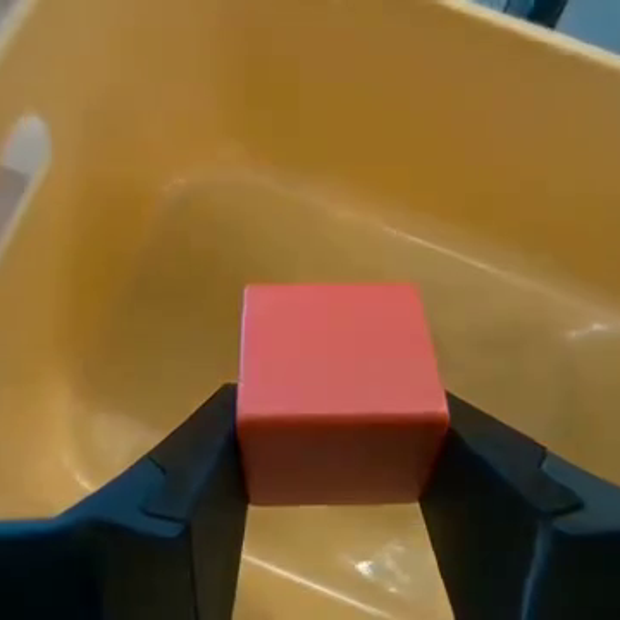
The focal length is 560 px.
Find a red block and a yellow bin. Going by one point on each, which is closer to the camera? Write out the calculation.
Red block: at (343, 410), depth ≈ 8.0 cm
Yellow bin: at (303, 140), depth ≈ 16.5 cm
Depths: 8.0 < 16.5
Closer: red block
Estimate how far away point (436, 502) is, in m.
0.088
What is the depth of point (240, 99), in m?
0.155
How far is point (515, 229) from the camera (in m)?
0.169
